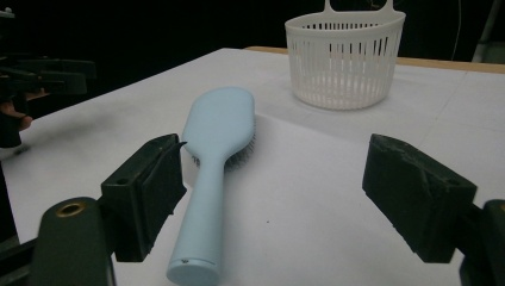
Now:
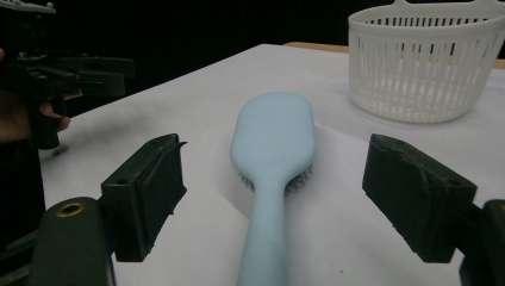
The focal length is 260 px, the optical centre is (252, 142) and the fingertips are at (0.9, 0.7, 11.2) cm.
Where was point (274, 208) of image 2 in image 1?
[214, 178]
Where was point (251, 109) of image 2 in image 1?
[202, 101]
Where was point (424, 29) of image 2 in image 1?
[344, 31]
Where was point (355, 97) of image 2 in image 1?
[297, 91]
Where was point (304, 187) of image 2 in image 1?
[245, 164]
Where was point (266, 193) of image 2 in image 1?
[207, 166]
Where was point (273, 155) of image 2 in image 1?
[216, 137]
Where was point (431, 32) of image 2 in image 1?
[349, 34]
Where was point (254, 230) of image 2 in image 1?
[195, 196]
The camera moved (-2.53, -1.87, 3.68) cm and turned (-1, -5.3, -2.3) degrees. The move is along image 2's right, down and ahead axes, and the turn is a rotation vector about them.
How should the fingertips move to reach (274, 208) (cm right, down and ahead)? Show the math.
Match in image 1: (214, 178)
Lens distortion: small
Without the rotation = (214, 178) rotated by (1, 5.3, 2.3) degrees = (237, 172)
Shift in x = 237 - 274 = -37 px
Pixels from centre = 237 - 252 = -15 px
Depth = (focal length * move right - pixels from centre * move ahead) / shift = (260 * (-2.53) - (-15) * 3.68) / (-37) = (-657.8 - (-55.2)) / (-37) = -602.6 / (-37) = 16.3 cm
Right of the camera = (x - centre x) * depth / focal length = (274 - 252) * 16.3 / 260 = 1.4 cm
Down from the camera = (y - centre y) * depth / focal length = (208 - 142) * 16.3 / 260 = 4.1 cm
Offset = (right, down, depth) - fingertips = (1.4, 4.1, 16.3) - (0.9, 0.7, 11.2) = (0.5, 3.4, 5.1) cm
Would the fingertips close on that exact spot? no
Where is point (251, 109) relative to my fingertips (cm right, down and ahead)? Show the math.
Match in image 1: (202, 101)
Lens distortion: small
Without the rotation = (202, 101) rotated by (1, 5.3, 2.3) degrees = (228, 95)
Shift in x = 228 - 251 = -23 px
Pixels from centre = 228 - 252 = -24 px
Depth = (focal length * move right - pixels from centre * move ahead) / shift = (260 * (-2.53) - (-24) * 3.68) / (-23) = (-657.8 - (-88.32)) / (-23) = -569.48 / (-23) = 24.8 cm
Right of the camera = (x - centre x) * depth / focal length = (251 - 252) * 24.8 / 260 = -0.1 cm
Down from the camera = (y - centre y) * depth / focal length = (109 - 142) * 24.8 / 260 = -3.1 cm
Offset = (right, down, depth) - fingertips = (-0.1, -3.1, 24.8) - (0.9, 0.7, 11.2) = (-1.0, -3.8, 13.6) cm
Would the fingertips close on that exact spot? no
